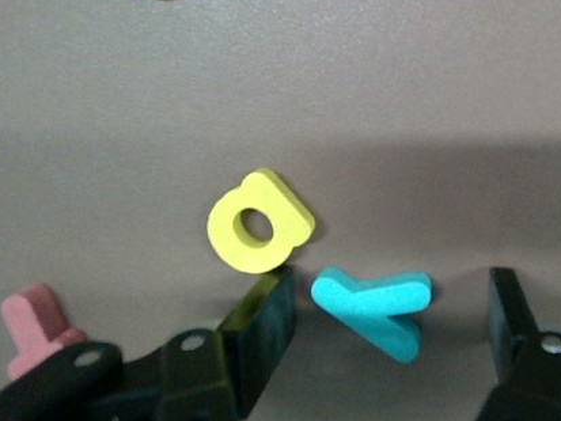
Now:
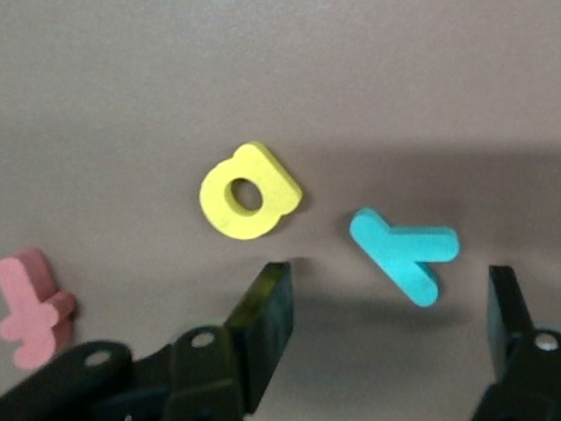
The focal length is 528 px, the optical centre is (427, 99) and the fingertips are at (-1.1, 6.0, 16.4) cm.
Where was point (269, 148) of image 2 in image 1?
[279, 175]
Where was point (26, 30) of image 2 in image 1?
[25, 58]
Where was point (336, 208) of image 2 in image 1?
[351, 234]
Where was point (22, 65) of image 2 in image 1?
[23, 95]
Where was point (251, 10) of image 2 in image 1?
[254, 26]
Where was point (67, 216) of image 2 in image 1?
[73, 249]
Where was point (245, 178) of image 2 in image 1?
[254, 208]
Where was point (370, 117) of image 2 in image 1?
[383, 134]
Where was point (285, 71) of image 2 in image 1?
[292, 89]
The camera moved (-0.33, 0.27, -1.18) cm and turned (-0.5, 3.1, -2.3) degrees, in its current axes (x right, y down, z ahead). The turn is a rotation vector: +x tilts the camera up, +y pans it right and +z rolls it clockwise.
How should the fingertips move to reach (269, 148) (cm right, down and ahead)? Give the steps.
In image 1: (279, 175)
Lens distortion: small
With the camera's turn undone = (279, 175) rotated by (0.5, -3.1, 2.3) degrees = (245, 165)
Shift in x = 245 - 269 = -24 px
Pixels from centre = 245 - 427 = -182 px
Depth = (focal length · move right - pixels from centre · move ahead) / shift = (528 · (-0.33) - (-182) · (-1.18)) / (-24) = (-174.24 - 214.76) / (-24) = -389 / (-24) = 16.2 cm
Right of the camera = (x - centre x) · depth / focal length = (269 - 427) · 16.2 / 528 = -4.8 cm
Down from the camera = (y - centre y) · depth / focal length = (148 - 99) · 16.2 / 528 = 1.5 cm
Offset = (right, down, depth) - fingertips = (-4.8, 1.5, 16.2) - (-1.1, 6.0, 16.4) = (-3.7, -4.5, -0.2) cm
If I closed now, would that point be between the fingertips? no
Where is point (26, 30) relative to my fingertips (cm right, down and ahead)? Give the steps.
In image 1: (25, 58)
Lens distortion: small
With the camera's turn undone = (25, 58) rotated by (0.5, -3.1, 2.3) degrees = (-20, 34)
Shift in x = -20 - 26 = -46 px
Pixels from centre = -20 - 427 = -447 px
Depth = (focal length · move right - pixels from centre · move ahead) / shift = (528 · (-0.33) - (-447) · (-1.18)) / (-46) = (-174.24 - 527.46) / (-46) = -701.7 / (-46) = 15.3 cm
Right of the camera ≈ -11.8 cm
Down from the camera ≈ -2.0 cm
Offset = (right, down, depth) - fingertips = (-11.8, -2.0, 15.3) - (-1.1, 6.0, 16.4) = (-10.7, -8.0, -1.1) cm
If I closed now, would that point be between the fingertips? no
